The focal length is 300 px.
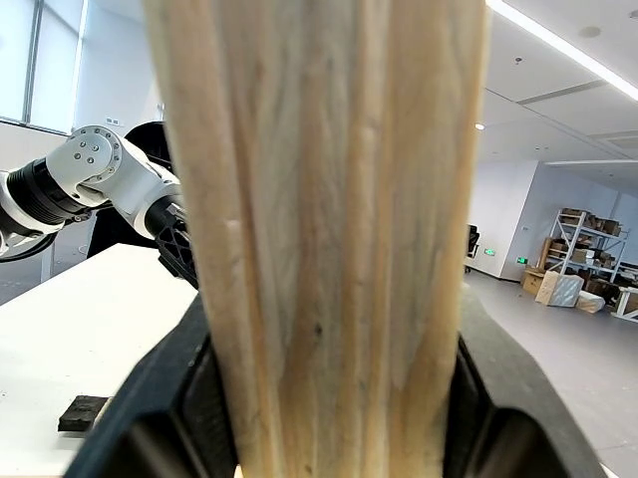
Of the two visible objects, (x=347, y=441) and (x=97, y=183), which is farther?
(x=97, y=183)

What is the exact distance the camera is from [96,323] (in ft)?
1.35

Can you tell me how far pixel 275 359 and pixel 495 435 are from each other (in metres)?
0.04

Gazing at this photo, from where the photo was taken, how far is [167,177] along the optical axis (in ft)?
0.93

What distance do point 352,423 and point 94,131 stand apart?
1.157 feet

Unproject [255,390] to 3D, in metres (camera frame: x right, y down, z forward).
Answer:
(-0.015, 0.028, 0.063)

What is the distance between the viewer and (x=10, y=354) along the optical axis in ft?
1.04

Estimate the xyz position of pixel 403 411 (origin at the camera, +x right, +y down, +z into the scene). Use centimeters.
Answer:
(1.5, 3.3, 6.3)

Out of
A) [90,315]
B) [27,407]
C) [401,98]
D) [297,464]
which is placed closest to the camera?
[401,98]

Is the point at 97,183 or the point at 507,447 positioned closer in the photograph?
the point at 507,447

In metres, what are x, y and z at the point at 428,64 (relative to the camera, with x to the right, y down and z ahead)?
(0.015, -0.029, 0.046)

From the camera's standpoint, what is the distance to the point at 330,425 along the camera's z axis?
6.6 centimetres

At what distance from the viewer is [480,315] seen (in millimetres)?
67

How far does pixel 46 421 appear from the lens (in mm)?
255

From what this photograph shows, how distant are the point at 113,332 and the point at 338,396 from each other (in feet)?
1.47

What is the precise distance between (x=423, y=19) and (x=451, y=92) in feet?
0.04

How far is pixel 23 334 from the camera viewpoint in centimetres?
35.3

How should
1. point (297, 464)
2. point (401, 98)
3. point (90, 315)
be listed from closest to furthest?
point (401, 98) → point (297, 464) → point (90, 315)

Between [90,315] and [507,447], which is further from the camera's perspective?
[90,315]

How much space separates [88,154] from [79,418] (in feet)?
0.76

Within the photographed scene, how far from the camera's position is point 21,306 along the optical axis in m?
0.41

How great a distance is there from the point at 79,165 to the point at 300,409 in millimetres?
324

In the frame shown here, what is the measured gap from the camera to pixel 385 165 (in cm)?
5.1
